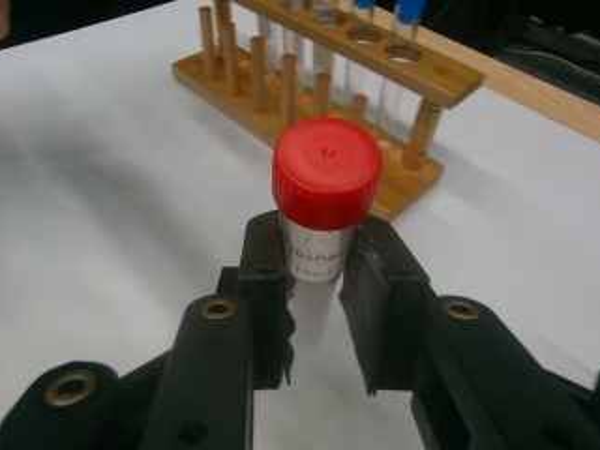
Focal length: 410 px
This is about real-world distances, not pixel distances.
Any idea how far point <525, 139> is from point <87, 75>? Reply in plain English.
I get 38.8 centimetres.
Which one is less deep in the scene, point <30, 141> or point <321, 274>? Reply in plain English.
Point <321, 274>, by the look of it.
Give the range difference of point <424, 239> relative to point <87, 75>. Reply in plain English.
Close to -9.5 centimetres.
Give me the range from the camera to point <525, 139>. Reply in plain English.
Estimated at 34.4 centimetres.
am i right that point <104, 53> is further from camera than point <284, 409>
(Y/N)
Y
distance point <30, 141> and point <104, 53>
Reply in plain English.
Somewhere around 13.9 centimetres.
